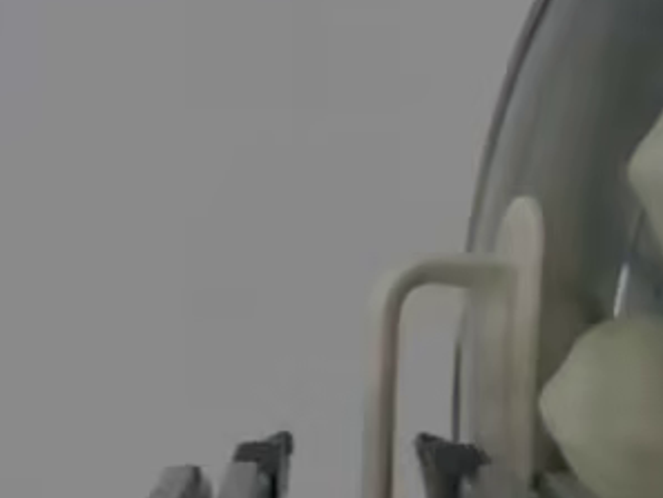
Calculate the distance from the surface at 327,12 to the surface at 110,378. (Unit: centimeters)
29.0 centimeters.
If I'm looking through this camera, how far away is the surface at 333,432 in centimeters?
49.3 centimeters.
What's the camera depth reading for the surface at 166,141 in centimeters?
50.6 centimeters.
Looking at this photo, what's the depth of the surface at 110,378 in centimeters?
49.3 centimeters.
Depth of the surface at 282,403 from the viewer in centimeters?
49.4 centimeters.
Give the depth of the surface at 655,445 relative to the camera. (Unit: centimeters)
25.0 centimeters.
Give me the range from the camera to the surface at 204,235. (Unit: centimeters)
50.2 centimeters.
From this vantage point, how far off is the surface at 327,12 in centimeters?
51.1 centimeters.
